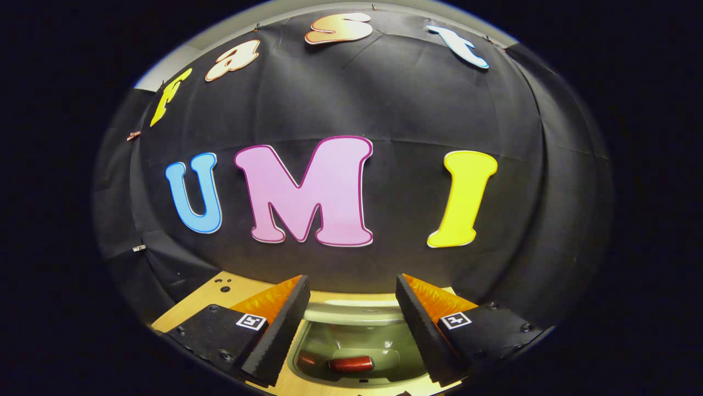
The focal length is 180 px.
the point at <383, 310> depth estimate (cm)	12.8
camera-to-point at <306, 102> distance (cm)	32.9
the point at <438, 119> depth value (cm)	32.2
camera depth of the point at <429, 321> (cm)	6.9
